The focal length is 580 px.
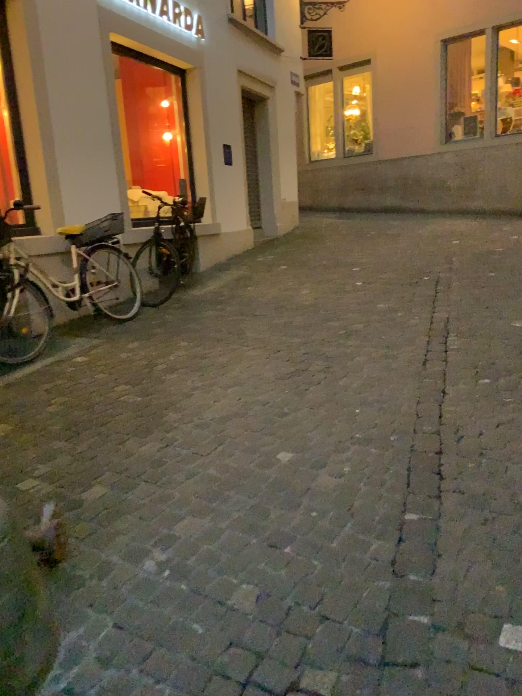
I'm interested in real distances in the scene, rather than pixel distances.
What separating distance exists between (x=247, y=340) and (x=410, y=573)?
2.69 m

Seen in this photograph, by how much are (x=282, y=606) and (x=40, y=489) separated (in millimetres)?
1259

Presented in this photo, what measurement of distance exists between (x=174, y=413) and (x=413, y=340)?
1947mm

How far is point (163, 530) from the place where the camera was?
7.34ft

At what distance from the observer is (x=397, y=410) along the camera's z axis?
315cm

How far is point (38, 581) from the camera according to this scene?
5.53 feet

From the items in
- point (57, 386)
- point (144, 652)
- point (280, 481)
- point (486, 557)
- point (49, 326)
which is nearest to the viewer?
point (144, 652)

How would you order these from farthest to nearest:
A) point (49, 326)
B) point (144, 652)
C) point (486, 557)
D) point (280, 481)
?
1. point (49, 326)
2. point (280, 481)
3. point (486, 557)
4. point (144, 652)

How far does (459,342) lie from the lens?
4.13 metres

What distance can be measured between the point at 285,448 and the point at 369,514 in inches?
25.0

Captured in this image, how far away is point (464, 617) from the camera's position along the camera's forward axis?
1.74 m

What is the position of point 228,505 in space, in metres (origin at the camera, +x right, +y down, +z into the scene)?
(-0.13, 0.68, 2.38)

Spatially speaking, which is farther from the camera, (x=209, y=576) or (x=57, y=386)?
(x=57, y=386)

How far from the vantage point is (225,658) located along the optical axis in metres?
1.65

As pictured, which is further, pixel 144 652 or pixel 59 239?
pixel 59 239

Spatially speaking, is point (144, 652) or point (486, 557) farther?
point (486, 557)

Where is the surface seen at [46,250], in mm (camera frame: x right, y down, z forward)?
(-1734, -732, 4680)

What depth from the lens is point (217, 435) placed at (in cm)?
299

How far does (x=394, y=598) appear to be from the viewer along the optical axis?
185 cm

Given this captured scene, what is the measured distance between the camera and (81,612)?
1.85 metres

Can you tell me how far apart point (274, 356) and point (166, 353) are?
815 millimetres

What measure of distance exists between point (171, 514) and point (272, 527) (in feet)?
1.39

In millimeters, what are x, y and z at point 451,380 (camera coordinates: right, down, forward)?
(1153, 242, 3471)
